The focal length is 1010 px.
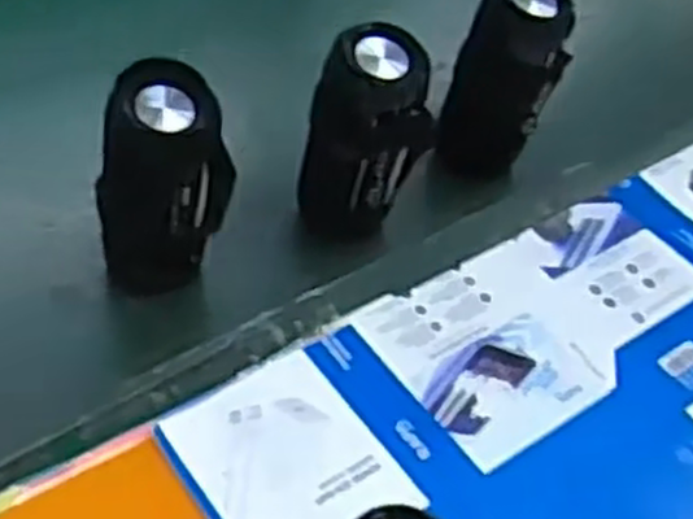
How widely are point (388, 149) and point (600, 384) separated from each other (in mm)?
193

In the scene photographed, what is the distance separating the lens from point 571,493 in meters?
0.580

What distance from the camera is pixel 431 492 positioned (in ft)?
1.849

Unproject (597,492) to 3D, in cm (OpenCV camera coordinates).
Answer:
(13.9, 12.9, 58.2)

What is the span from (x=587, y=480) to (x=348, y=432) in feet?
0.446

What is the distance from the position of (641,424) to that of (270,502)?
0.760 feet

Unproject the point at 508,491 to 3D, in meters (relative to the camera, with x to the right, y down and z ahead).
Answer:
(0.088, 0.127, 0.574)

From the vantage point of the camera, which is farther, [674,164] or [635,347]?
[674,164]

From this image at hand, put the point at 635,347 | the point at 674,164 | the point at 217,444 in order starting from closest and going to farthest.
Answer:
the point at 217,444
the point at 635,347
the point at 674,164

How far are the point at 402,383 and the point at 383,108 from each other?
0.542ft

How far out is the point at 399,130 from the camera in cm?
63.6

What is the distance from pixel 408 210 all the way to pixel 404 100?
14.7cm

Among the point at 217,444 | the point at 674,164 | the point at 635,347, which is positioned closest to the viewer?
the point at 217,444

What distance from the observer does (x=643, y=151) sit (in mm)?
798

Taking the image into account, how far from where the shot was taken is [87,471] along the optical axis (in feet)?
1.773

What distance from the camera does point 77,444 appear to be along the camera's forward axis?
21.79 inches

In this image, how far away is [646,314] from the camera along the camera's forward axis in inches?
26.80

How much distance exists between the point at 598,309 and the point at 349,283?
0.166m

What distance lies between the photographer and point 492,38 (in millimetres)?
698

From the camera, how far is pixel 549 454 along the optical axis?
0.590 metres

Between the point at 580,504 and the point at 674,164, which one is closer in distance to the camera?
the point at 580,504

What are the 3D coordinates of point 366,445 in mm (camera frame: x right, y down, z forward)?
(11, 104, 575)
